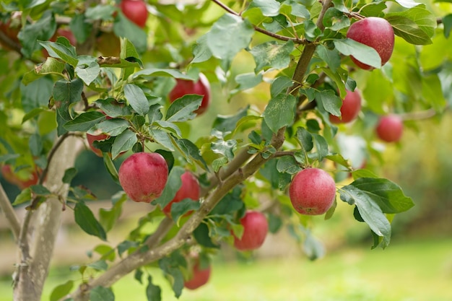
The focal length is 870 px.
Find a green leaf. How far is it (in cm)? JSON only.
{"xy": [384, 194], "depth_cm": 137.8}
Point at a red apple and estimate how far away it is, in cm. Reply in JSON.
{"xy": [373, 37], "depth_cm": 124.9}
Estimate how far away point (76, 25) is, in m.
1.732
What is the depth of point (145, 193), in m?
1.329
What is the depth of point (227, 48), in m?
1.125
